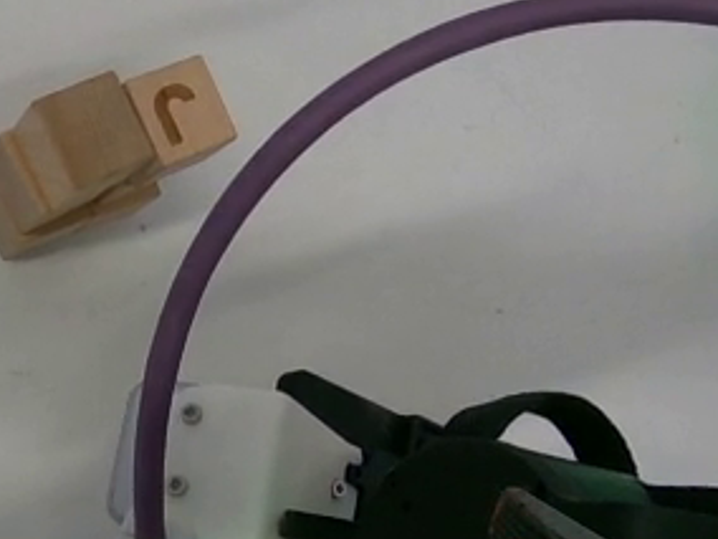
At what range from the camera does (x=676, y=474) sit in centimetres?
53.7

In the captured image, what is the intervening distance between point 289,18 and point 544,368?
207 mm

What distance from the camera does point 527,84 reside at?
1.723 ft

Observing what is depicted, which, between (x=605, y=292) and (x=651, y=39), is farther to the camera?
(x=651, y=39)

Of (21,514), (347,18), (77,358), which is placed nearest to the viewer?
(21,514)

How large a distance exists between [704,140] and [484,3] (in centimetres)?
16.1

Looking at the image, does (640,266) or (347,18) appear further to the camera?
(640,266)

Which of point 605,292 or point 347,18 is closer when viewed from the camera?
point 347,18

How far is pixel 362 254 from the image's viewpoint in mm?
455

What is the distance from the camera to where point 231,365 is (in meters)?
0.410

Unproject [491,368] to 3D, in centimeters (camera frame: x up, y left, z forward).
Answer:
(-4.8, -6.3, 48.4)

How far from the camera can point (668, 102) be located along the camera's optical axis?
0.579 metres

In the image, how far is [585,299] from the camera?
52.3 centimetres

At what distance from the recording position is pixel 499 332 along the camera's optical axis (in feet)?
1.606

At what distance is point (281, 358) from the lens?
1.389 ft

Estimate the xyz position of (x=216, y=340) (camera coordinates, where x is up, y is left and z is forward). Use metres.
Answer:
(-0.030, 0.060, 0.409)

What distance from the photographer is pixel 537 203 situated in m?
0.516

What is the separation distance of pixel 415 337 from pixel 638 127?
0.191m

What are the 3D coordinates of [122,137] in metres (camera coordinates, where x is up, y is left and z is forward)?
(0.040, 0.073, 0.306)

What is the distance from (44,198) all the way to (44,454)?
0.342ft

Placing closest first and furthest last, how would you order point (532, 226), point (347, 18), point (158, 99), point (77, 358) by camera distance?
point (158, 99) → point (77, 358) → point (347, 18) → point (532, 226)

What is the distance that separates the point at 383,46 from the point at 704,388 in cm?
25.7

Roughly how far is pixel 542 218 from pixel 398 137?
9.1 cm
